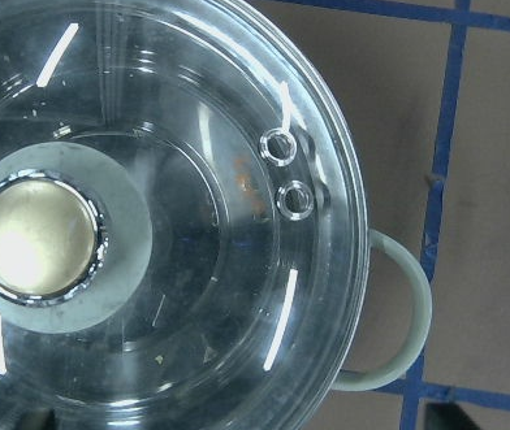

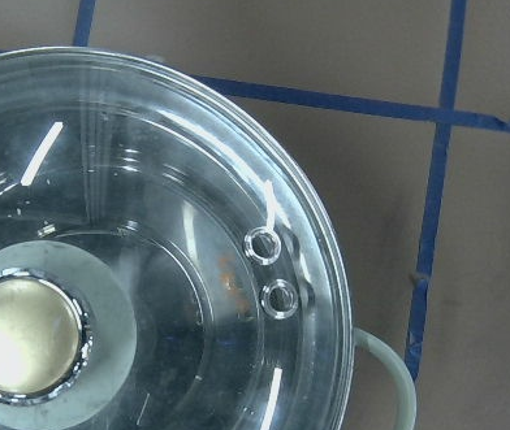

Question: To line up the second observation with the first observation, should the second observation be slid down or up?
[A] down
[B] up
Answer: B

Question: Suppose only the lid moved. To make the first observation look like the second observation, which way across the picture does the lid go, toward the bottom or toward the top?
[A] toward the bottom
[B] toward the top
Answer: A

